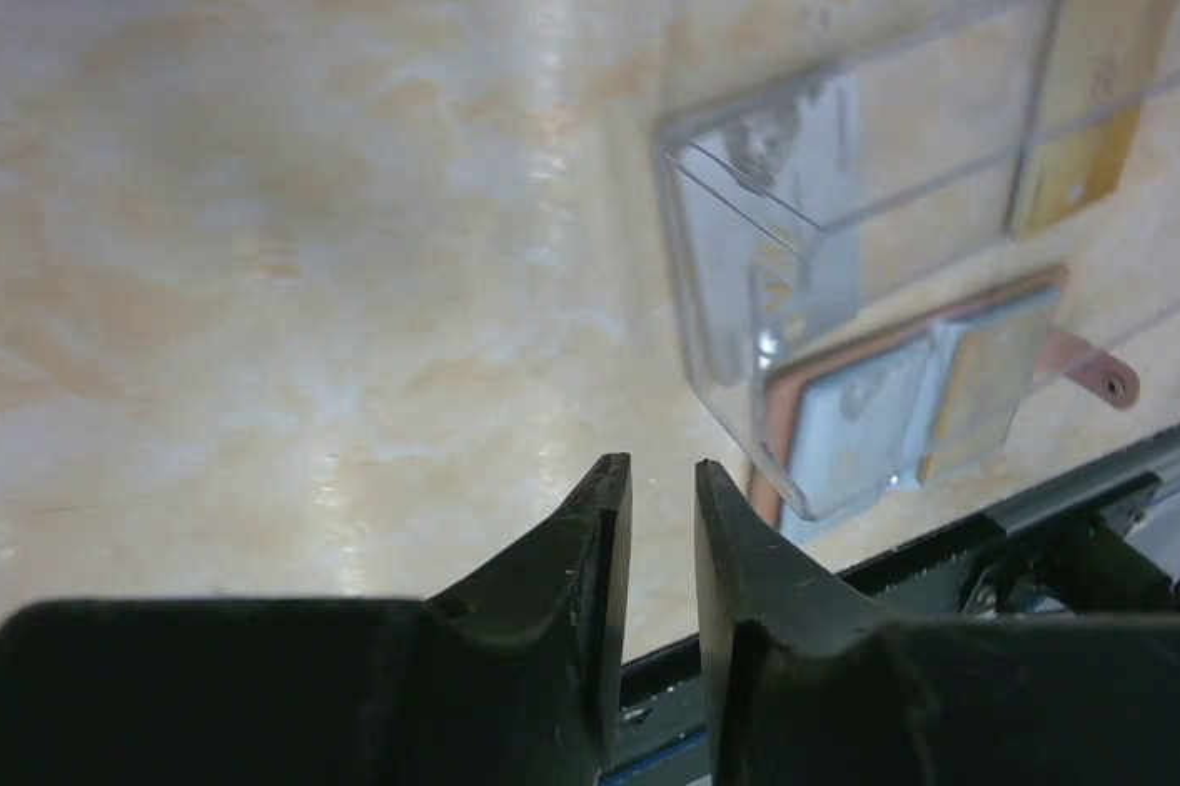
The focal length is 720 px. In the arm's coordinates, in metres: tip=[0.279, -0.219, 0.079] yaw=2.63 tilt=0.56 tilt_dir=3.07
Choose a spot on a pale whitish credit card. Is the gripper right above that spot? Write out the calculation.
Pale whitish credit card: pixel (785, 144)
Where the gripper would land: (537, 329)
Gap right in the image ≈ 0.076 m
Gap up in the image ≈ 0.039 m
Image right, in the arm's axes = (cos(yaw), sin(yaw)) = (cos(2.63), sin(2.63)) = (-0.872, 0.490)
Image up, in the arm's axes = (-sin(yaw), cos(yaw)) = (-0.490, -0.872)
Move = gap right × image right + gap up × image up = 0.076 × (-0.872, 0.490) + 0.039 × (-0.490, -0.872) = (-0.085, 0.003) m
New position = tip + move = (0.279, -0.219) + (-0.085, 0.003) = (0.194, -0.216) m
Length of the move = √((-0.085)² + 0.003²) = 0.085 m
Lined up (within 0.02 m)? 0.085 ≥ 0.02, so no
